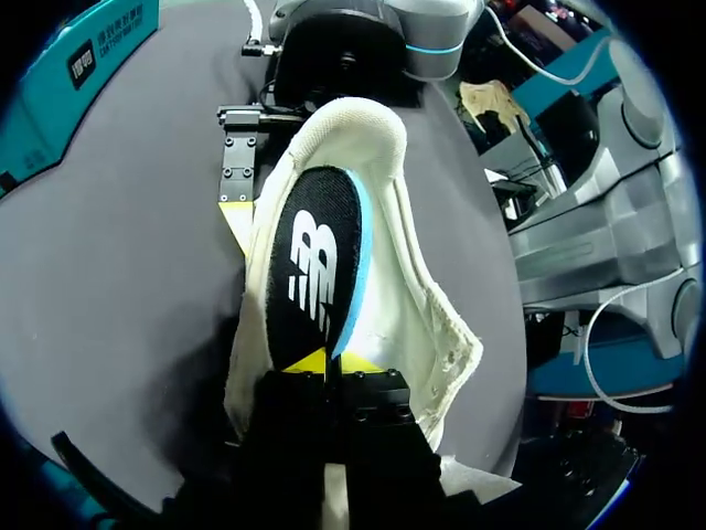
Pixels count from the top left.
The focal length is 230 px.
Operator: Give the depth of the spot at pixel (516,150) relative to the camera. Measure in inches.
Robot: The distance between the lens and the spot at pixel (516,150) is 30.7 inches.
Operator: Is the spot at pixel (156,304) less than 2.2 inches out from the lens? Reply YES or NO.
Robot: NO.
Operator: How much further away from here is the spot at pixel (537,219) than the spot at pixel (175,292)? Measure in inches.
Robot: The distance from the camera to the spot at pixel (537,219) exceeds that to the spot at pixel (175,292) by 15.1 inches.
